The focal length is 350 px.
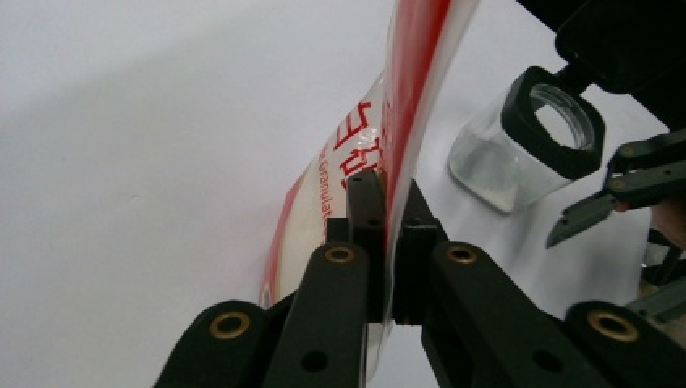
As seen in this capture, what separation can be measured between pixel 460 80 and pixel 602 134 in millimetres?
146

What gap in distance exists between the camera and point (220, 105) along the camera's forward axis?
0.809ft

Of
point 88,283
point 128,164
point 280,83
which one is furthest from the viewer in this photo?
point 280,83

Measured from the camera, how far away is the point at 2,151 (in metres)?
0.188

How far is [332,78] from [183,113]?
0.405 feet

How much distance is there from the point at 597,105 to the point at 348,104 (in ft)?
1.084

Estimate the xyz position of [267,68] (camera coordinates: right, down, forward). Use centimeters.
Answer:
(-5.9, -9.9, 27.6)

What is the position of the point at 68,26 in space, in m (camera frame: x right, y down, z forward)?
(-0.183, -0.112, 0.232)

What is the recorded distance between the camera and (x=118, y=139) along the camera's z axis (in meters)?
0.212

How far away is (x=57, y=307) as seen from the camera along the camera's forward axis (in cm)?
16.9

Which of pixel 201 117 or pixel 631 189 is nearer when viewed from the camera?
pixel 631 189

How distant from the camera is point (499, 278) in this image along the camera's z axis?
6.7 cm

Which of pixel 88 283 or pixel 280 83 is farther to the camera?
pixel 280 83

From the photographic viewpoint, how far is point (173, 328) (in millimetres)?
182

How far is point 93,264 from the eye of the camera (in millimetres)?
181

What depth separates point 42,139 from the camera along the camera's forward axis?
19.7 centimetres

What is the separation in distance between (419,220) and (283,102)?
0.207 meters
